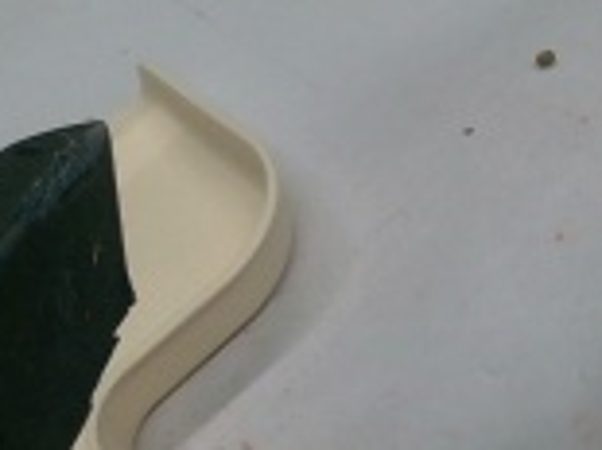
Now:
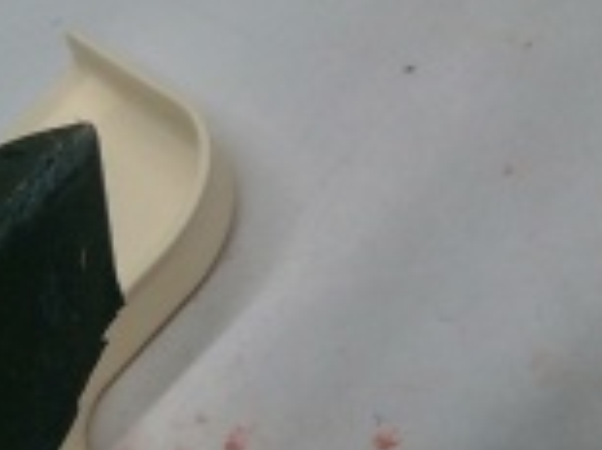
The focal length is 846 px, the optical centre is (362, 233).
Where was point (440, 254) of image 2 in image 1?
[490, 310]
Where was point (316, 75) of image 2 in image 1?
[377, 128]
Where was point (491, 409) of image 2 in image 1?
out of view
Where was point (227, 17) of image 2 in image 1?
[293, 64]
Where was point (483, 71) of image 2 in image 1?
[540, 141]
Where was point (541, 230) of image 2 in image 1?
[589, 297]
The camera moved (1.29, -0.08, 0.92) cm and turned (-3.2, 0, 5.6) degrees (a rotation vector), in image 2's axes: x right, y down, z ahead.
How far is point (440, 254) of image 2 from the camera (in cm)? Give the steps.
In image 1: (490, 310)
Lens distortion: small
With the camera's turn undone = (490, 310) rotated by (3.2, 0, -5.6) degrees = (494, 250)
Shift in x = 494 - 440 = 54 px
Pixels from centre = 494 - 362 = 132 px
Depth = (focal length × move right - pixels from centre × move ahead) / shift = (846 × 1.29 - 132 × 0.92) / 54 = (1091.34 - 121.44) / 54 = 969.9 / 54 = 18.0 cm
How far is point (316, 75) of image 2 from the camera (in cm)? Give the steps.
In image 1: (377, 128)
Lens distortion: small
With the camera's turn undone = (377, 128) rotated by (3.2, 0, -5.6) degrees = (364, 79)
Shift in x = 364 - 316 = 48 px
Pixels from centre = 364 - 362 = 2 px
Depth = (focal length × move right - pixels from centre × move ahead) / shift = (846 × 1.29 - 2 × 0.92) / 48 = (1091.34 - 1.84) / 48 = 1089.5 / 48 = 22.7 cm
